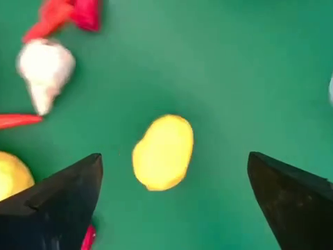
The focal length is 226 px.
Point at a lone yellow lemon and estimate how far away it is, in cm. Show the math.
Pixel: (164, 152)
Edges: (162, 116), (162, 190)
Span in pixels = 190 - 116 = 74 px
True span ~ 6.8 cm
Distance from the camera = focal length * true span / span in pixels = 226 * 6.8 / 74 = 20.8 cm
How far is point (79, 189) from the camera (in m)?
0.08
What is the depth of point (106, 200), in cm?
24.4
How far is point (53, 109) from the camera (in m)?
0.23
